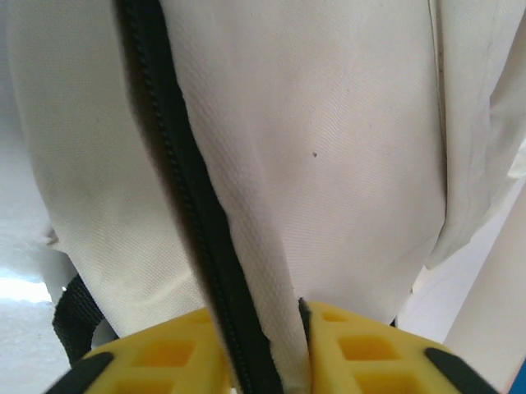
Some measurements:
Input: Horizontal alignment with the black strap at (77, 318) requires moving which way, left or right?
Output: left
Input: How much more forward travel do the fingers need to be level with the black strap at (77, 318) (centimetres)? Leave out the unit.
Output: 2.0
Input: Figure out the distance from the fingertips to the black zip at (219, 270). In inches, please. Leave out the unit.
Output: 1.5
